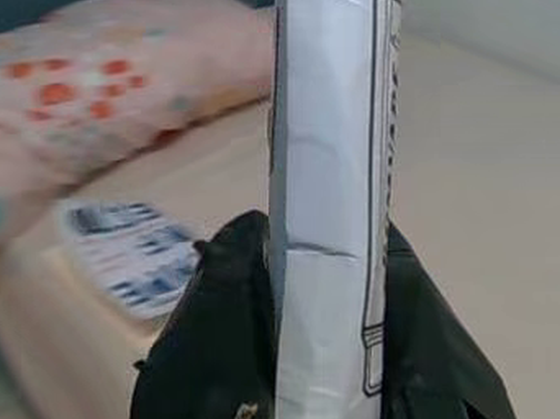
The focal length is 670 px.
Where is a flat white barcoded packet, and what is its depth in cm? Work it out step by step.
Pixel: (339, 99)
Edges: (272, 161), (392, 165)
Apparent size = sqrt((392 - 272)^2 + (165 - 161)^2) = 120 px
Real size ≈ 1.3 cm
Depth = focal length * real size / apparent size = 670 * 1.3 / 120 = 7.3 cm
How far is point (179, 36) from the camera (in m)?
0.93
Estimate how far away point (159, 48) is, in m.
0.91
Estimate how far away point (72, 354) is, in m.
0.66
